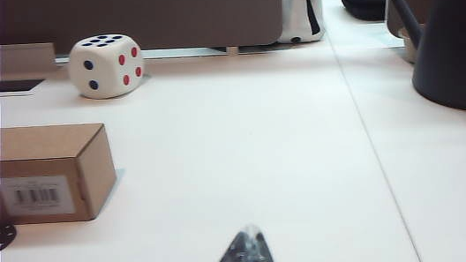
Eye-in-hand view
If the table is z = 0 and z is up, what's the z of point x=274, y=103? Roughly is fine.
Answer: around 0 millimeters
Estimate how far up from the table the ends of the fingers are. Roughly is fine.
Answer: around 181 millimeters
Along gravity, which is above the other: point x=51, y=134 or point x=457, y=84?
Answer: point x=51, y=134
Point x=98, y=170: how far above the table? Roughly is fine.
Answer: around 35 millimeters
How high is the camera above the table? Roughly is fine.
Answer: around 250 millimeters
